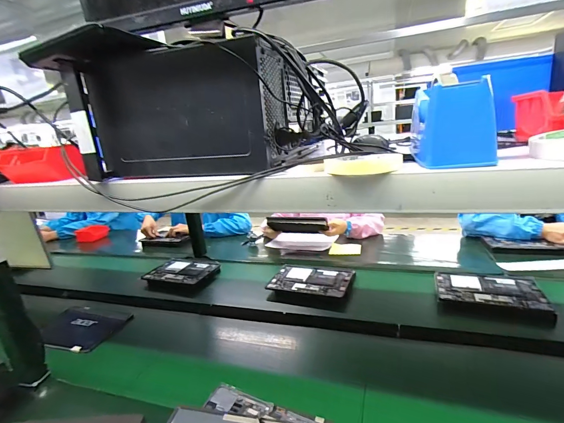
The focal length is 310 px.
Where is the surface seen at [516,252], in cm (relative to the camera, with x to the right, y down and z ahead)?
(82.8, 14.5, 107.2)

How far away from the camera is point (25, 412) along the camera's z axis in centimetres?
67.8

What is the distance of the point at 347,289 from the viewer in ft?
3.146

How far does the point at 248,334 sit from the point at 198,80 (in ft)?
2.138

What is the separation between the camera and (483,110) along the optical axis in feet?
1.050

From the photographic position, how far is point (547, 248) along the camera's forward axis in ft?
3.503

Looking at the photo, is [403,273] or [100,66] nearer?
[100,66]

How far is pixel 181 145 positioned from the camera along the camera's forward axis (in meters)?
0.443

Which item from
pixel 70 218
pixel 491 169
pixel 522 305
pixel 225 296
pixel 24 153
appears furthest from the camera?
pixel 70 218

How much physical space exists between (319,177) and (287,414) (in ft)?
1.436

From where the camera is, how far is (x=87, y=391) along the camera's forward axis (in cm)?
70.3

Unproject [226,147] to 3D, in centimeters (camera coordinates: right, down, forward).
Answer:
(-7.7, -8.9, 42.7)

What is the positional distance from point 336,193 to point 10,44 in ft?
5.895

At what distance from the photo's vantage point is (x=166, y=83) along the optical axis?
16.76 inches

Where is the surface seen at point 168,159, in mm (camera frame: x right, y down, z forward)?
(-168, -78, 459)

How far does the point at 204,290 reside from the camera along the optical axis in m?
1.064

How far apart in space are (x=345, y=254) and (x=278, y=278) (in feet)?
1.102

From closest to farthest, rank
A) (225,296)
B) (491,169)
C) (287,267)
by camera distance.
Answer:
(491,169), (225,296), (287,267)

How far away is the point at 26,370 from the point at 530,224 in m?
1.614

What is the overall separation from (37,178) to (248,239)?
895mm

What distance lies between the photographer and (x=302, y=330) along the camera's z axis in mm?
809

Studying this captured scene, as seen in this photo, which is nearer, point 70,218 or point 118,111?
point 118,111
